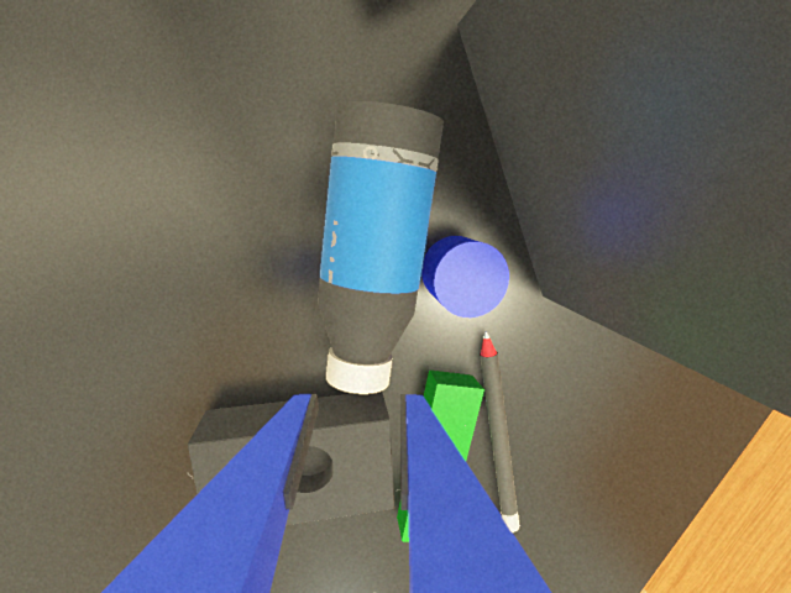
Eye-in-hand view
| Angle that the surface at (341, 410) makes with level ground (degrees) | 90 |
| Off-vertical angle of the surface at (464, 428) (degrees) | 90 |
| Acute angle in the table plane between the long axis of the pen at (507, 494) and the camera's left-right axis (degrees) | 80 |
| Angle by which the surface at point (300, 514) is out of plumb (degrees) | 90 |
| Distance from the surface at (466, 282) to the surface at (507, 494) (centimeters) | 13.8 |
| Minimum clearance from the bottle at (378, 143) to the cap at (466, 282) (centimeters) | 0.6 |
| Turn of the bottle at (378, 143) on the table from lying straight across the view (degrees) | 82 |
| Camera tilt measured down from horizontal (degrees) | 74 |
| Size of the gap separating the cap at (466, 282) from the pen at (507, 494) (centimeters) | 2.0 |
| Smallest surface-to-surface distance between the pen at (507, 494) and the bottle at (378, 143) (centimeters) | 4.8 |
